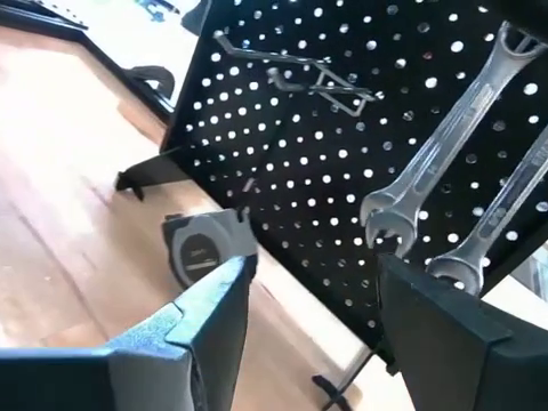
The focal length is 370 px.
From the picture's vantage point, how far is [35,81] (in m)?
0.422

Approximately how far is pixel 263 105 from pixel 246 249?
145 mm

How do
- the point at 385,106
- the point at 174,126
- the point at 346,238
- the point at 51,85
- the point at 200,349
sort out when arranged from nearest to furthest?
the point at 200,349 < the point at 385,106 < the point at 346,238 < the point at 174,126 < the point at 51,85

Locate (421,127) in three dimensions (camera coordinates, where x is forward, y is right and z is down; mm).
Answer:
(254, 102, -54)

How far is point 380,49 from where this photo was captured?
0.260 m

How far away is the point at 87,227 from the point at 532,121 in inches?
12.41

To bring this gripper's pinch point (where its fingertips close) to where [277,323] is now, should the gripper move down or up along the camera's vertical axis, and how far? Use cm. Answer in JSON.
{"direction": "down", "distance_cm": 7.8}

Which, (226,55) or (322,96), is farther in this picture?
(226,55)

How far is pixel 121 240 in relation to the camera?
294 mm

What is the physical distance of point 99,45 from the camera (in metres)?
0.566

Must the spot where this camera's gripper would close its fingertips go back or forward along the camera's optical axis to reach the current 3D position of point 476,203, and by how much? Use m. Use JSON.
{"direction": "forward", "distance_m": 0.137}

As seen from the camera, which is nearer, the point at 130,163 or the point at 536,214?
the point at 536,214

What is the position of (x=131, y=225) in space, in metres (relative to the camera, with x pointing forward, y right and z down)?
(0.313, -0.120, 0.017)

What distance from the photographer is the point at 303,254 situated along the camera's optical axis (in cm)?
32.9

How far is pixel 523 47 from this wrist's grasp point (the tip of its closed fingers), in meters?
0.162

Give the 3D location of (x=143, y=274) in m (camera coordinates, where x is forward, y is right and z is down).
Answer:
(0.276, -0.097, 0.052)

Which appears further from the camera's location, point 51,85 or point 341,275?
point 51,85

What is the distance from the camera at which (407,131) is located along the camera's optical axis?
0.855ft

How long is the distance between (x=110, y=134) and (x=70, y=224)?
16.5 cm

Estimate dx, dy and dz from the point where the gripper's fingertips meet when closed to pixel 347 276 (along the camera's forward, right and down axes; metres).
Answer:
(0.200, 0.049, 0.041)

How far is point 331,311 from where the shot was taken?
32.0cm

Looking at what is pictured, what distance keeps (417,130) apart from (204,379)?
237 millimetres

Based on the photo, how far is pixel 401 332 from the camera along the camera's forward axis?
87 mm

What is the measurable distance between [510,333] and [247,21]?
318 millimetres

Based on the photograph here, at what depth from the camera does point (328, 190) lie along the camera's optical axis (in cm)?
30.5

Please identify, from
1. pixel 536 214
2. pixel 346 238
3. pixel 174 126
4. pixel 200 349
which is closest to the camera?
pixel 200 349

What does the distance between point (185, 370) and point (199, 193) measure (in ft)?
1.164
